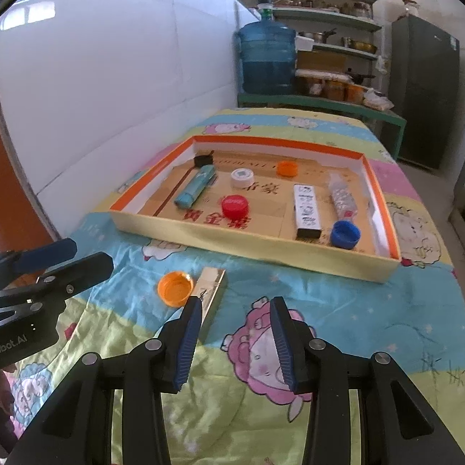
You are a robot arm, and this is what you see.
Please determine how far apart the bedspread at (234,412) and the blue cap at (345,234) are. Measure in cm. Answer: My estimate is 18.9 cm.
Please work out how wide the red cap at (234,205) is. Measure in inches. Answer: Probably around 1.1 in.
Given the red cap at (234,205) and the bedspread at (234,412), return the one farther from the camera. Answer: The red cap is further away.
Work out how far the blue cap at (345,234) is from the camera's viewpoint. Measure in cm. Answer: Roughly 20.7 cm.
